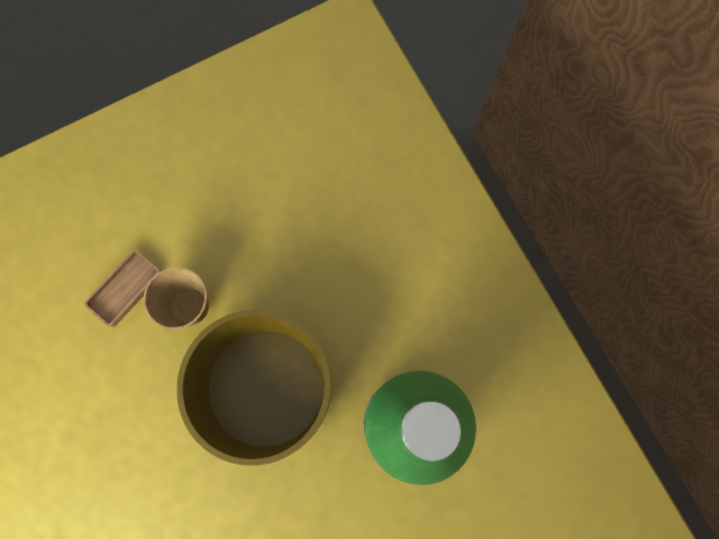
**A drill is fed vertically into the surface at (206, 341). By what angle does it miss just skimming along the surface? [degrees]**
3

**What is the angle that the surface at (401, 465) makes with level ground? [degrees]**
64

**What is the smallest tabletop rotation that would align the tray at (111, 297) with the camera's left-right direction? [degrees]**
50

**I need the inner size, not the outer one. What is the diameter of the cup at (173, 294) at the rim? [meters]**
0.047

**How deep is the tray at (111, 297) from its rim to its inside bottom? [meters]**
0.008

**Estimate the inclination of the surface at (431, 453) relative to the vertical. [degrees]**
90

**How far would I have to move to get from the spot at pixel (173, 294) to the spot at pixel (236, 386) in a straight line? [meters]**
0.097

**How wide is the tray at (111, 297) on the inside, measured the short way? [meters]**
0.028

